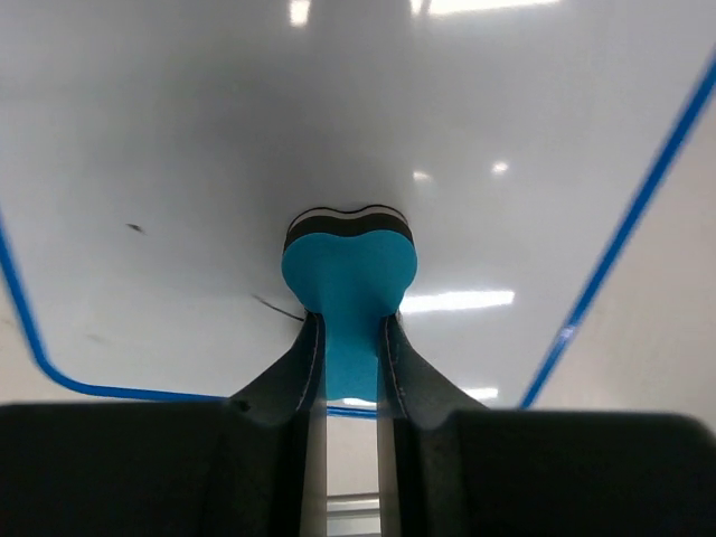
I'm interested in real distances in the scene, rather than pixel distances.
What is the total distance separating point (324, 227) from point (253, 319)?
2.20 inches

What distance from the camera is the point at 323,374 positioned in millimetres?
94

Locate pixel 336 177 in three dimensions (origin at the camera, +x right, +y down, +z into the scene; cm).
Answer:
(-0.8, -3.1, 14.5)

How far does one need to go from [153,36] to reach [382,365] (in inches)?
4.29

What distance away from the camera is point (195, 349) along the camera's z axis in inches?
7.03

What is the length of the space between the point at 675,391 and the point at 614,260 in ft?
0.309

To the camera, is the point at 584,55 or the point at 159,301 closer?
the point at 584,55

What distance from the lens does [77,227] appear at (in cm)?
14.8

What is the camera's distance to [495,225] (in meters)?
0.158

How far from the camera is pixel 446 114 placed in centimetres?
13.6

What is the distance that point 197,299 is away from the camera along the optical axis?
0.166m

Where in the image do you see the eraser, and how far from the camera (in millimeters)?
[349, 270], 140 millimeters

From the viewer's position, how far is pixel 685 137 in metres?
0.144

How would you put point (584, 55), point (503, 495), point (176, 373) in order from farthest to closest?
1. point (176, 373)
2. point (584, 55)
3. point (503, 495)

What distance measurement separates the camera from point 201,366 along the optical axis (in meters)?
0.184

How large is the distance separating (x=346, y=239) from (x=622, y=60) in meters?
0.099

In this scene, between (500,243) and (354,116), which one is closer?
(354,116)

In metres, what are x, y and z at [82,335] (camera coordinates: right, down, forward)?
(-0.111, 0.025, 0.172)
